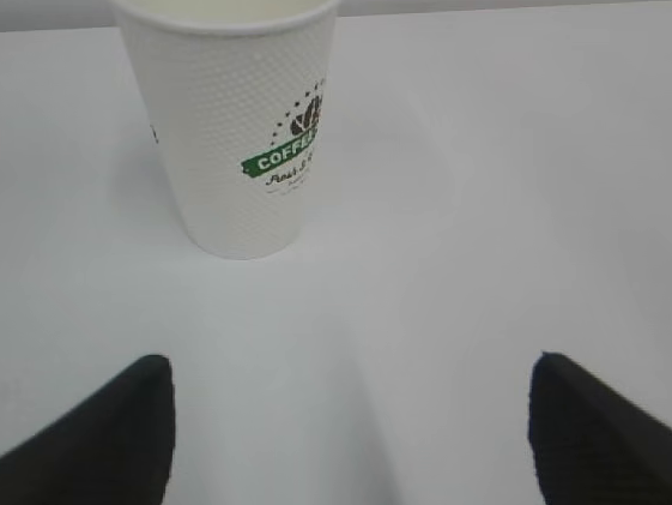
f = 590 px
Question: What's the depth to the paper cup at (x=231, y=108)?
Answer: Approximately 204 millimeters.

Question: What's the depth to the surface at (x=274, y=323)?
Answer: Approximately 247 millimeters.

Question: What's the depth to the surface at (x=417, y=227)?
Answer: Approximately 294 millimeters.

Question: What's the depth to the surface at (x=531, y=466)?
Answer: Approximately 207 millimeters.

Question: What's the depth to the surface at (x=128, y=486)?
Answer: Approximately 99 millimeters.

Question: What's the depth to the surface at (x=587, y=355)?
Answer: Approximately 242 millimeters.

